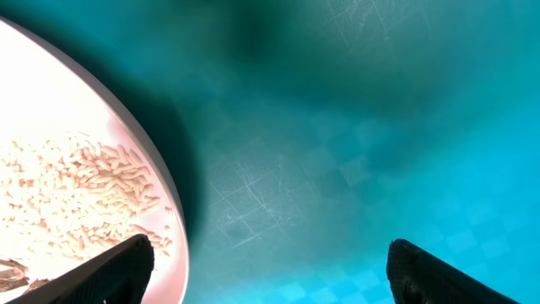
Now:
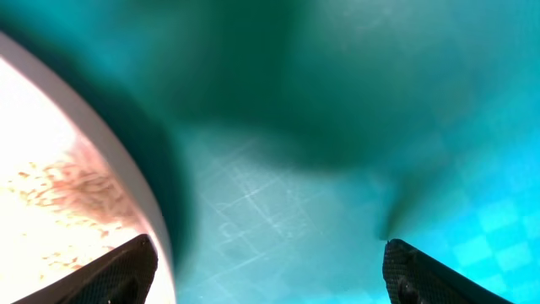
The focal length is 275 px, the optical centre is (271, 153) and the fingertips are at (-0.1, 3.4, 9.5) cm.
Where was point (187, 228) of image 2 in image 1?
[198, 210]
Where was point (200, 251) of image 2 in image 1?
[207, 231]
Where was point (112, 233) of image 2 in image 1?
[138, 213]
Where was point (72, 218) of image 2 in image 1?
[110, 199]
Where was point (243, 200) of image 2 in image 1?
[243, 189]
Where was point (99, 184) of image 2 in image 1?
[133, 172]
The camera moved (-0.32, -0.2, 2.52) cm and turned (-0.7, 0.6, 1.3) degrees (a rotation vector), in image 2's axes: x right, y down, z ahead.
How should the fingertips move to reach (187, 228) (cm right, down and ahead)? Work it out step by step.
In image 1: (198, 210)
Lens distortion: small
Without the rotation = (198, 210) rotated by (0.7, -0.6, -1.3) degrees = (196, 208)
Disparity in y = 208 - 228 = -20 px
Pixels from centre = 208 - 153 = 55 px
Depth = (focal length * move down - pixels from centre * move ahead) / disparity = (275 * (-0.2) - 55 * 2.52) / (-20) = (-55 - 138.6) / (-20) = -193.6 / (-20) = 9.7 cm
Right of the camera = (x - centre x) * depth / focal length = (187 - 271) * 9.7 / 275 = -3.0 cm
Down from the camera = (y - centre y) * depth / focal length = (228 - 153) * 9.7 / 275 = 2.6 cm
From the fingertips = (right, down, depth) - fingertips = (-3.0, 2.6, 9.7) - (-0.1, 3.4, 9.5) = (-2.9, -0.8, 0.2) cm
Between the fingers? maybe
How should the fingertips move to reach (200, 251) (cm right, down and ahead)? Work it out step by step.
In image 1: (207, 231)
Lens distortion: small
Without the rotation = (207, 231) rotated by (0.7, -0.6, -1.3) degrees = (206, 229)
Disparity in y = 229 - 251 = -22 px
Pixels from centre = 229 - 153 = 76 px
Depth = (focal length * move down - pixels from centre * move ahead) / disparity = (275 * (-0.2) - 76 * 2.52) / (-22) = (-55 - 191.52) / (-22) = -246.52 / (-22) = 11.2 cm
Right of the camera = (x - centre x) * depth / focal length = (200 - 271) * 11.2 / 275 = -2.9 cm
Down from the camera = (y - centre y) * depth / focal length = (251 - 153) * 11.2 / 275 = 4.0 cm
From the fingertips = (right, down, depth) - fingertips = (-2.9, 4.0, 11.2) - (-0.1, 3.4, 9.5) = (-2.8, 0.6, 1.7) cm
Between the fingers? maybe
